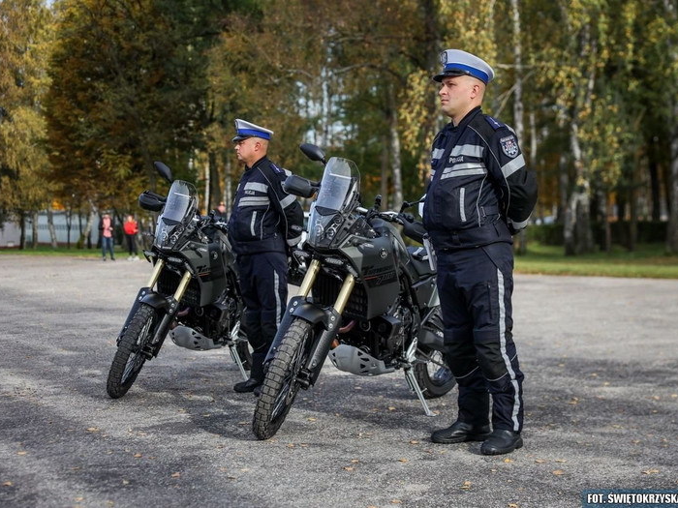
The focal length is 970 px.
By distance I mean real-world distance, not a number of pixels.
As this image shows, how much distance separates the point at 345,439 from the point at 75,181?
35.1m

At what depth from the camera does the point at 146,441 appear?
216 inches

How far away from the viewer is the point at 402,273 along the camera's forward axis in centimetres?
646

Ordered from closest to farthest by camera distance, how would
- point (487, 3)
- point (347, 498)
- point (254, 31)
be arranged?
point (347, 498) → point (487, 3) → point (254, 31)

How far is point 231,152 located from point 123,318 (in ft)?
78.9

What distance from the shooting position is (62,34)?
3706 centimetres

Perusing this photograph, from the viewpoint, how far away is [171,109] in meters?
37.0

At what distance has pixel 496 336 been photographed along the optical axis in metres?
5.46

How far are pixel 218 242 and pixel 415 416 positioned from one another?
2.18 m

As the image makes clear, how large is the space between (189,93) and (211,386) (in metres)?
30.6

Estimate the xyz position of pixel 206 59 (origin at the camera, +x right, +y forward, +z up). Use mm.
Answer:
(-5038, 36906, 7419)

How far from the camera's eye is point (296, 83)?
105ft

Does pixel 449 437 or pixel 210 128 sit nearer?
pixel 449 437

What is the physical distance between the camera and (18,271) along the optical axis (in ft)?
77.0

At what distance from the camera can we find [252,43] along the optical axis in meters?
31.0

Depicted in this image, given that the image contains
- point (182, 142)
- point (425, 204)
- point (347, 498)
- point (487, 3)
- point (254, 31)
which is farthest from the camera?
point (182, 142)

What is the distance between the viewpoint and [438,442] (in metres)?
5.71

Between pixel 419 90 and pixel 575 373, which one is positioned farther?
pixel 419 90

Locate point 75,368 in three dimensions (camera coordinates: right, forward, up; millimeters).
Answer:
(-2199, 8076, -952)

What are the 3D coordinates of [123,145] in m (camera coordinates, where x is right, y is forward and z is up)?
(-8.55, 38.43, 4.30)

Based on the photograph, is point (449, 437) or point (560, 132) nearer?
point (449, 437)

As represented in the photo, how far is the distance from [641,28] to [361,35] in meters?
9.06

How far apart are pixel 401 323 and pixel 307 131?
29.7m
